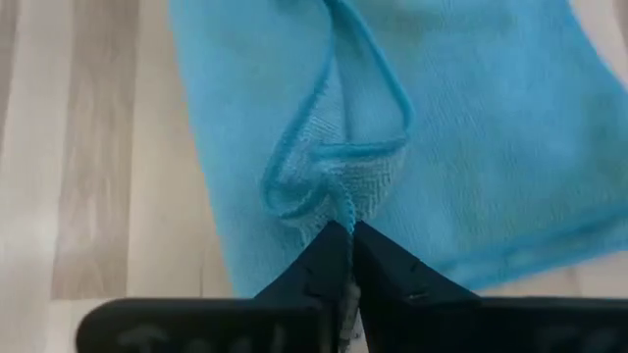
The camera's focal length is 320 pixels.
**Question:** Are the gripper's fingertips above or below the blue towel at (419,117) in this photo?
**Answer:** below

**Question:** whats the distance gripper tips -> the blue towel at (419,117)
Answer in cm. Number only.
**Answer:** 8.2

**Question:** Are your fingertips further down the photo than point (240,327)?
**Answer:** no

